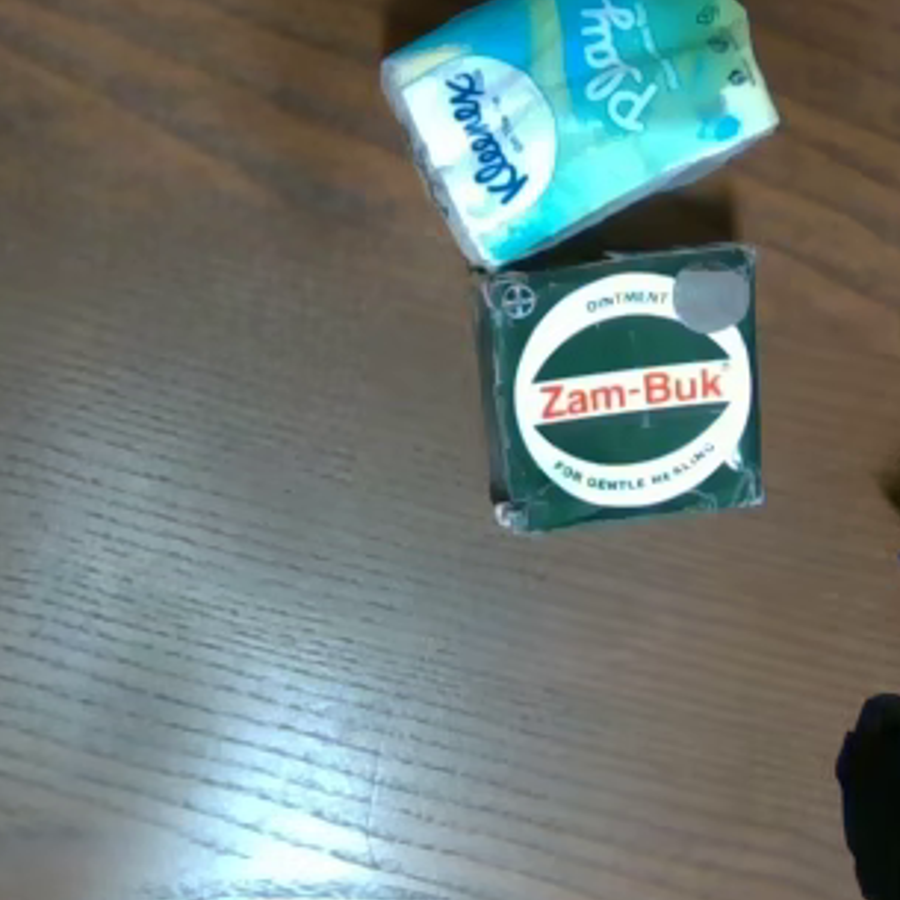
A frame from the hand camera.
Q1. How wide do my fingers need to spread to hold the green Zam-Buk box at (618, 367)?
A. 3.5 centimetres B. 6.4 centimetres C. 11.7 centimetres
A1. B. 6.4 centimetres

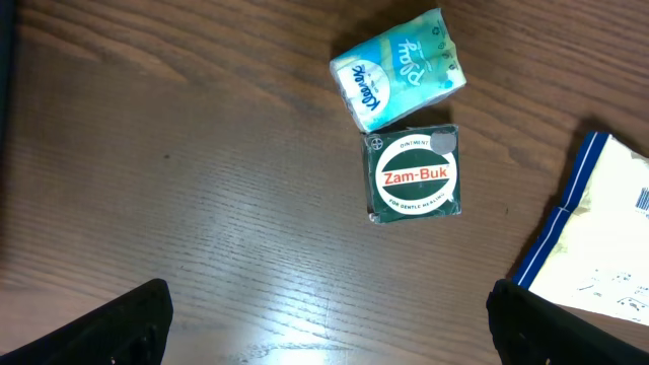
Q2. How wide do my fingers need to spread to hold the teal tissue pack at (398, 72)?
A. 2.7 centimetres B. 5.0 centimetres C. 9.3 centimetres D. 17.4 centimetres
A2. B. 5.0 centimetres

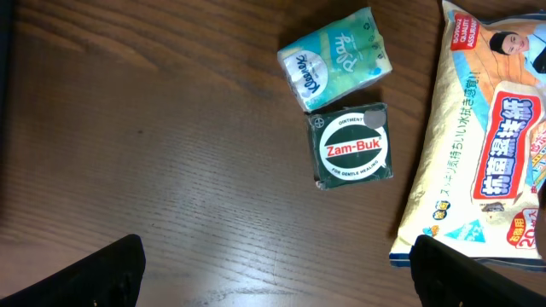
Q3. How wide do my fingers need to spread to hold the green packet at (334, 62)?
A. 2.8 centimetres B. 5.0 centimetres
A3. B. 5.0 centimetres

